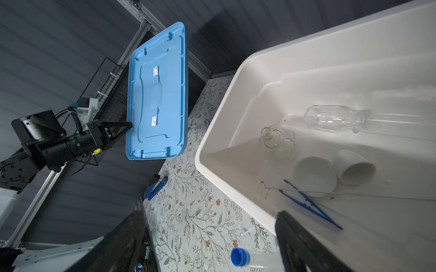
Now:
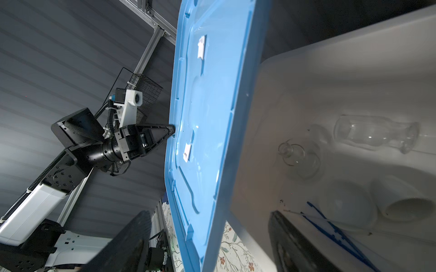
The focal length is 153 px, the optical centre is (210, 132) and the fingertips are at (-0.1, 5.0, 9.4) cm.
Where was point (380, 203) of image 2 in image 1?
[338, 170]
